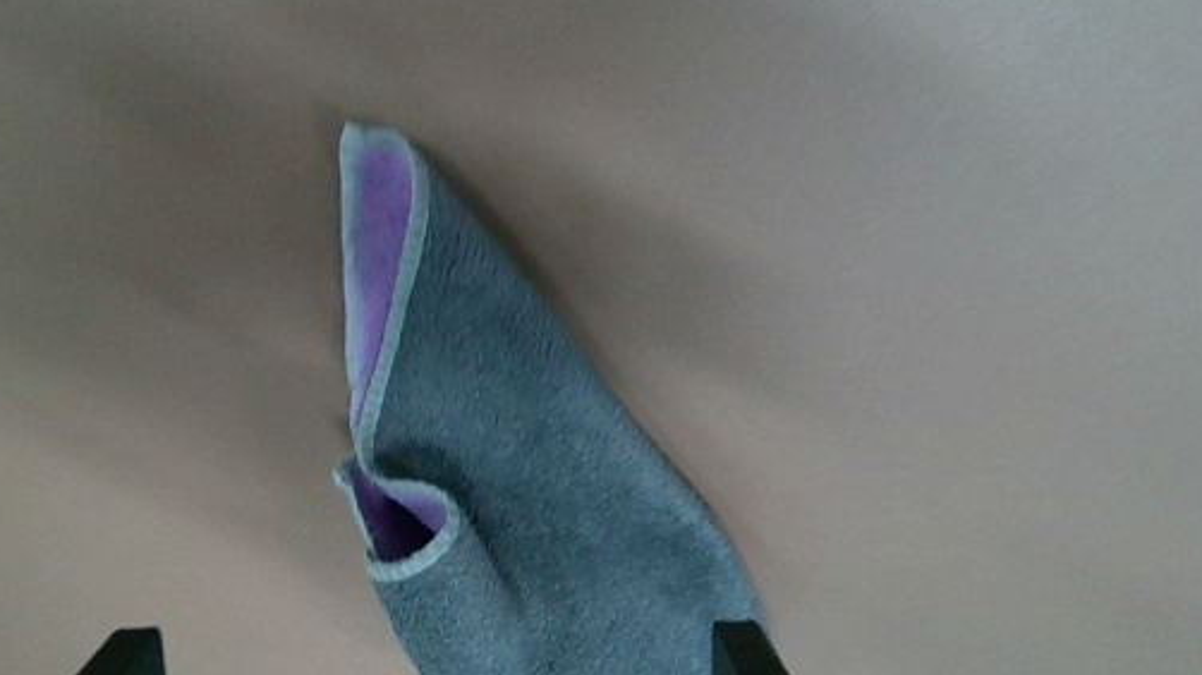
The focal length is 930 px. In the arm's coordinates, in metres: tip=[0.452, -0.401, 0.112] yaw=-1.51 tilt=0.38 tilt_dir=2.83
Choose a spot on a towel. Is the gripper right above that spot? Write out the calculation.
Towel: at (554, 570)
Spot straight below the gripper: (517, 335)
Error right in the image ~ 0.012 m
Error up in the image ~ -0.083 m
Image right, in the arm's axes = (cos(yaw), sin(yaw)) = (cos(-1.51), sin(-1.51)) = (0.061, -0.998)
Image up, in the arm's axes = (-sin(yaw), cos(yaw)) = (0.998, 0.061)
Move = error right * image right + error up * image up = 0.012 * (0.061, -0.998) + (-0.083) * (0.998, 0.061) = (-0.082, -0.017) m
Target = tip + move = (0.452, -0.401) + (-0.082, -0.017) = (0.370, -0.418) m
Distance to move = sqrt((-0.082)**2 + (-0.017)**2) = 0.084 m
Lined up (within 0.02 m)? 0.084 >= 0.02, so no
